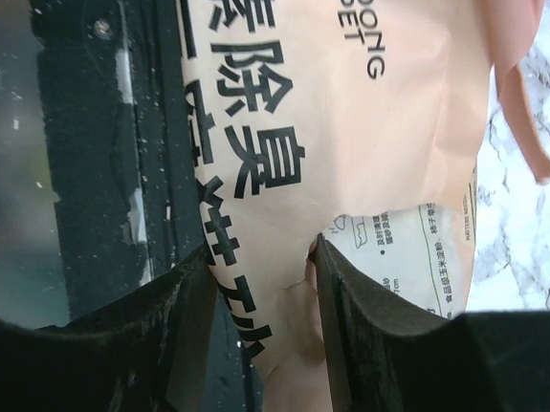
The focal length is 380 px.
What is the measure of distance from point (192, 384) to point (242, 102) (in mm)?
82

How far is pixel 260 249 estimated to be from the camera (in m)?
0.123

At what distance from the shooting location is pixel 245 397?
0.284 meters

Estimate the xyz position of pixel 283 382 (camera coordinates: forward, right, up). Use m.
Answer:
(0.138, 0.003, -0.065)

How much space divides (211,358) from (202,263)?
0.187 meters

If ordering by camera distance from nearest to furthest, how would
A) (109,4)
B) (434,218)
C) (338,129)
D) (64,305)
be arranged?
(338,129), (434,218), (109,4), (64,305)

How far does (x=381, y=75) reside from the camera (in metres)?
0.122

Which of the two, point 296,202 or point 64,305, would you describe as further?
point 64,305

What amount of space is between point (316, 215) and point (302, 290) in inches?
1.09

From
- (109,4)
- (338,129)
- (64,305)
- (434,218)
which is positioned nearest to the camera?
(338,129)

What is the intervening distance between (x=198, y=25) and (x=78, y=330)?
3.29 inches

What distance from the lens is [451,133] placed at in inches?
5.40

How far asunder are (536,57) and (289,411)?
0.890 ft

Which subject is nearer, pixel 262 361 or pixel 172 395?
pixel 172 395

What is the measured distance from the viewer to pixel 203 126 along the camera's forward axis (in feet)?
0.360

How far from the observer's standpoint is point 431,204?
153 mm

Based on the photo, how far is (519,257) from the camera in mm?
266

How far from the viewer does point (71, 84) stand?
25.2 centimetres

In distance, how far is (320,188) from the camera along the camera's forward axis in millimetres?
123

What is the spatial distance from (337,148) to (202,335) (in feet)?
0.239

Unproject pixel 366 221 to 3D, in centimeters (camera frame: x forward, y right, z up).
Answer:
(15.7, 3.8, -0.6)

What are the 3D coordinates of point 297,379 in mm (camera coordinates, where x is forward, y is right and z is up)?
(138, 8, -64)

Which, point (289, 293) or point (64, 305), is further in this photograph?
point (64, 305)
